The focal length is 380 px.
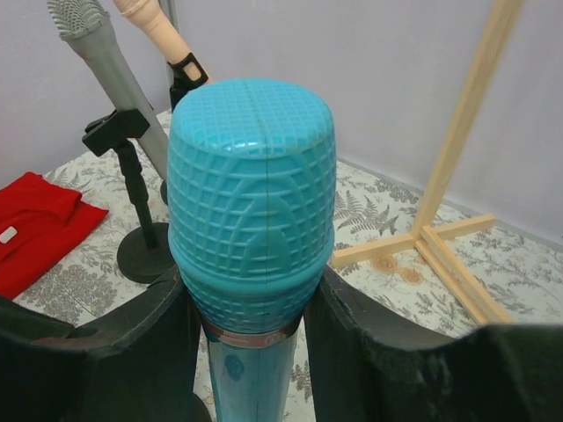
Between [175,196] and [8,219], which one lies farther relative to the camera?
[8,219]

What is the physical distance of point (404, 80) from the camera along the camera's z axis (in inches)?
24.13

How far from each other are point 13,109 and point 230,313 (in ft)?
2.42

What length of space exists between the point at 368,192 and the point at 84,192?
50.3cm

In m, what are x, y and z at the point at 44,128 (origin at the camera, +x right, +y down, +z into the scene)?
(-0.455, -0.158, 0.696)

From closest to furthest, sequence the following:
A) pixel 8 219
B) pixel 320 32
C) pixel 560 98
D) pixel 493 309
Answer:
pixel 493 309, pixel 560 98, pixel 8 219, pixel 320 32

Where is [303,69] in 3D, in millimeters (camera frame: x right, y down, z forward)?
(38, -261, 711)

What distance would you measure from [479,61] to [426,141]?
25.6 centimetres

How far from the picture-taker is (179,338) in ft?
0.33

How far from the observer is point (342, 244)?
586 millimetres

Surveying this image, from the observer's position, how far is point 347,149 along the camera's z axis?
75.4 centimetres

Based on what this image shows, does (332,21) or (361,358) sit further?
(332,21)

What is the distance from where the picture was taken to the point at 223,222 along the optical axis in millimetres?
82

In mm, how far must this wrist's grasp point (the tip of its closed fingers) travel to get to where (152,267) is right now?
413

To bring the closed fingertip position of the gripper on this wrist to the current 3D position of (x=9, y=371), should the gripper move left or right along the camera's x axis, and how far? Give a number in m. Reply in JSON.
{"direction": "left", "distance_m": 0.017}

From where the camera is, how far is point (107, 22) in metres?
0.34

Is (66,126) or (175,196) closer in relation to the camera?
(175,196)

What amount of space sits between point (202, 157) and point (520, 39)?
0.57 meters

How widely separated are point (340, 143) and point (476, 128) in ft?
0.79

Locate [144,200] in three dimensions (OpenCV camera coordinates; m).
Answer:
(-0.178, -0.014, 0.481)

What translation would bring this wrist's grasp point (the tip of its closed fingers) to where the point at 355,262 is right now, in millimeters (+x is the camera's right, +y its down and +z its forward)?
(118, 55, 411)

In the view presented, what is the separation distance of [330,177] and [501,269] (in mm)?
571

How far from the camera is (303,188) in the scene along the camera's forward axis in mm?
81

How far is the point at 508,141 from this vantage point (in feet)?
1.89

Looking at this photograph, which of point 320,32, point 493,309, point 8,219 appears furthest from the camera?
point 320,32

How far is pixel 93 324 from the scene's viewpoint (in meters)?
0.08

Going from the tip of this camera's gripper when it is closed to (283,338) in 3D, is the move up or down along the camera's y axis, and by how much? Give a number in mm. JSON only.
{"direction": "down", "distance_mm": 19}
